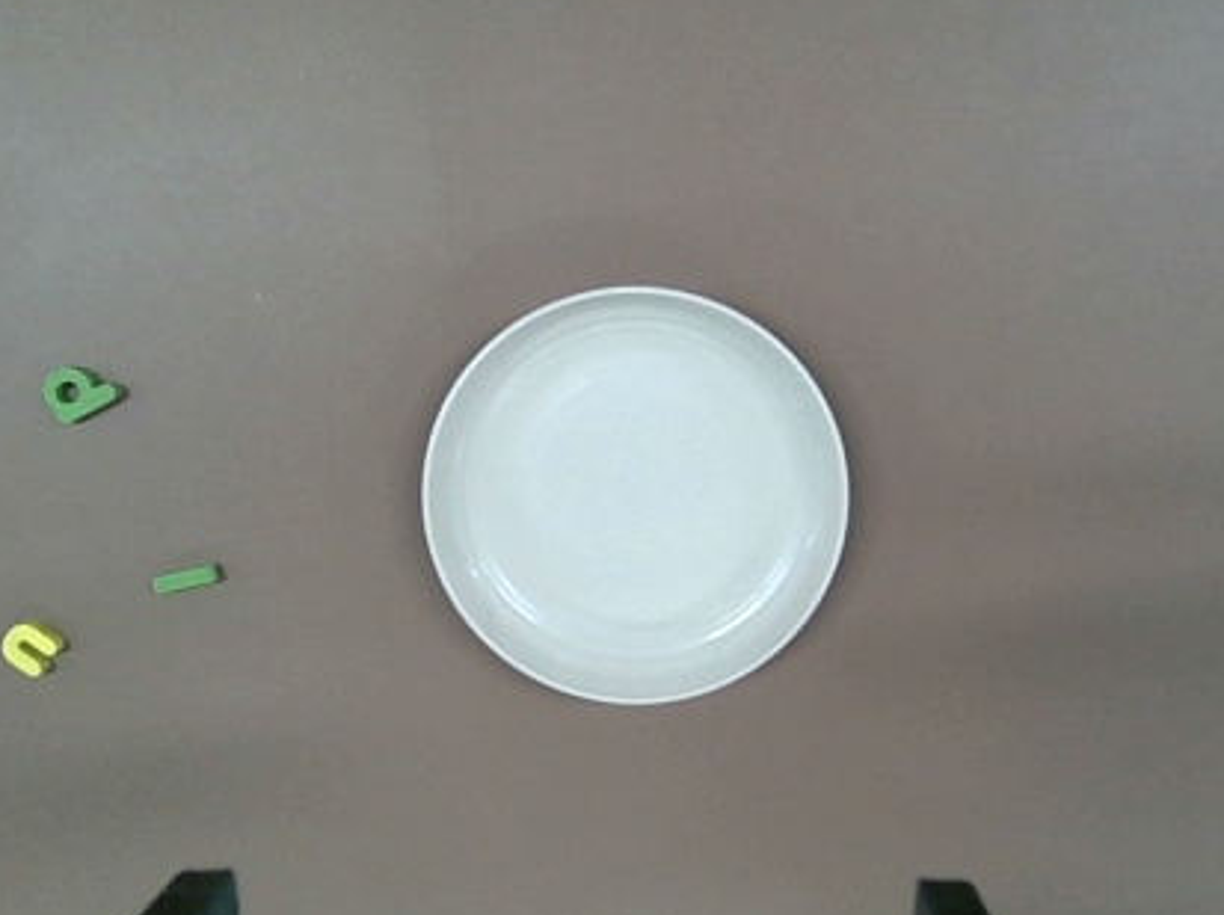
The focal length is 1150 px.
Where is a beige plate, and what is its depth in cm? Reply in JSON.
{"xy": [632, 498], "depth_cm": 55.4}
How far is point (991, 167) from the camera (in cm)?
52.6
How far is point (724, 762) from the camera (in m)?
0.584
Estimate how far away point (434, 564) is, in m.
0.566
